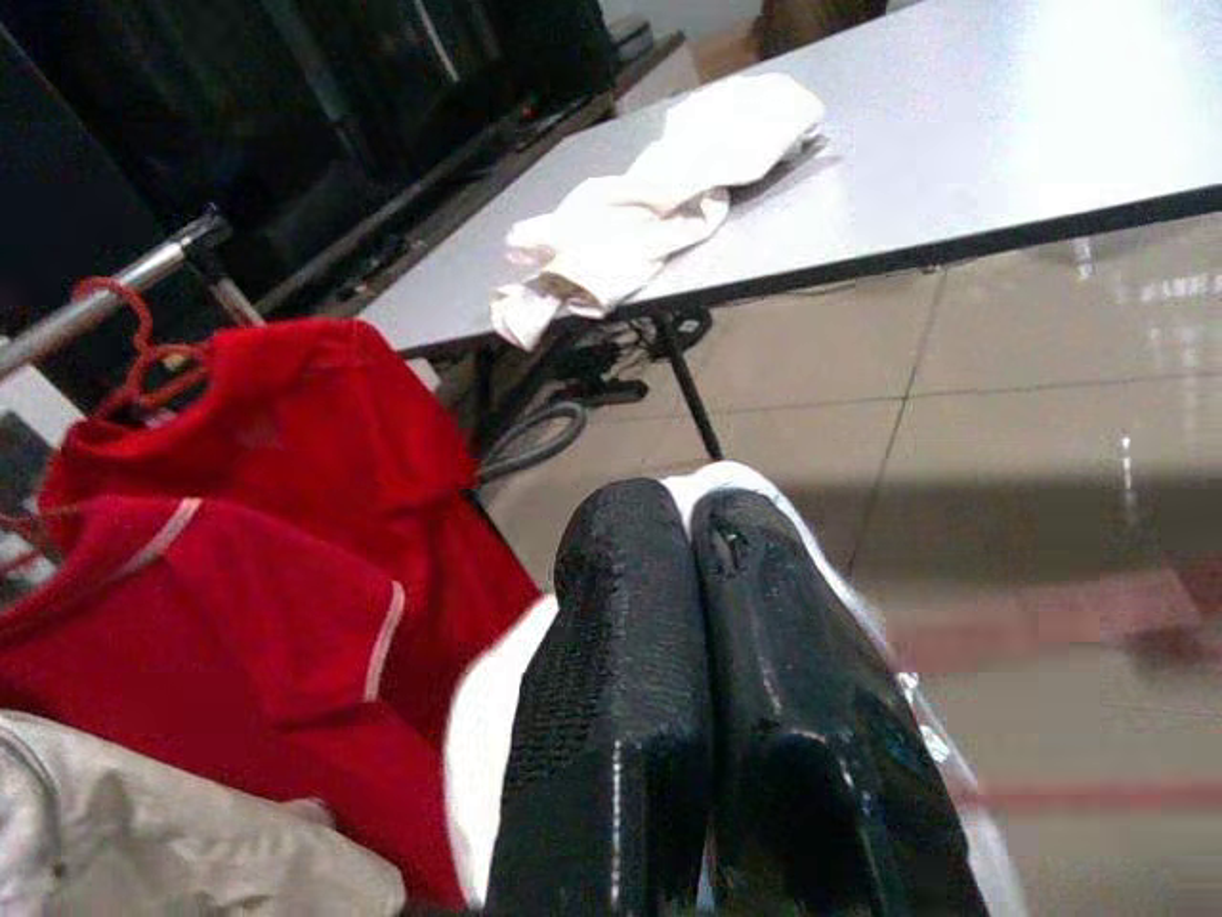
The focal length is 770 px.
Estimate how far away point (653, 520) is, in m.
0.083
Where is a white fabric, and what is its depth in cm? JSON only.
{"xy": [617, 228], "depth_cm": 66.5}
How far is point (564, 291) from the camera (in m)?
0.639
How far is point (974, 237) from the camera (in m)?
0.467
